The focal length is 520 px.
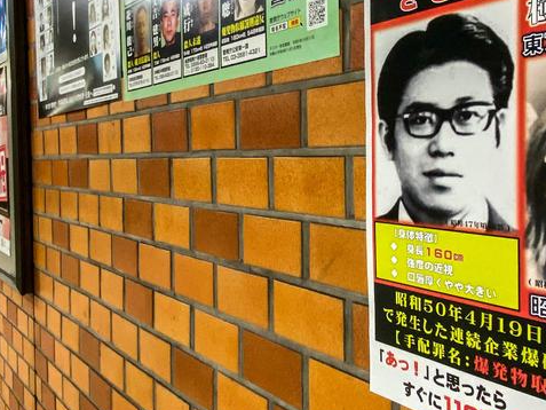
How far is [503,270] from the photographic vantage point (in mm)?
486

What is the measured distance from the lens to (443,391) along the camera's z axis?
56 cm

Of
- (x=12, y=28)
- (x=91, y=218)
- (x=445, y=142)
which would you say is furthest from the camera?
(x=12, y=28)

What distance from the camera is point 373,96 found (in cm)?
59

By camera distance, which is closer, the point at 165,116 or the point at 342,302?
the point at 342,302

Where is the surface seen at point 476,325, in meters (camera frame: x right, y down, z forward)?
(0.20, 0.12, 0.51)

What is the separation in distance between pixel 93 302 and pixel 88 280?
0.06 metres

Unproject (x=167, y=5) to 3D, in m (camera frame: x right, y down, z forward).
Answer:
(-0.20, -0.39, 0.97)

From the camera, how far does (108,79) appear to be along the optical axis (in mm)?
1235

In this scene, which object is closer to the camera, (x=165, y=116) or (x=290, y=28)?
(x=290, y=28)

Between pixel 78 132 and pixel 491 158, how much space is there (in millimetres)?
1241

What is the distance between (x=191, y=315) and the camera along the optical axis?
3.35 ft

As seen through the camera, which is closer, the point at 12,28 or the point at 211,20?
the point at 211,20

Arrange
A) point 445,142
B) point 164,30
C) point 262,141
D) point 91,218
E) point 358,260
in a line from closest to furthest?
point 445,142 < point 358,260 < point 262,141 < point 164,30 < point 91,218

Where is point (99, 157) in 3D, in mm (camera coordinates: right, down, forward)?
(-437, -128, 1350)

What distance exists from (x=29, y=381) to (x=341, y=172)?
5.85 ft

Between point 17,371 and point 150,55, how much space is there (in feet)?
5.26

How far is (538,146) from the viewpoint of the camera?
17.4 inches

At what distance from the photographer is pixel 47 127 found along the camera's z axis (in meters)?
1.70

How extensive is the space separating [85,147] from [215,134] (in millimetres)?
669

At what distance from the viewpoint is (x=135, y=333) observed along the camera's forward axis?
124 centimetres

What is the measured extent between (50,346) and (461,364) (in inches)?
60.6

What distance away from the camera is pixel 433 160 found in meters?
0.53
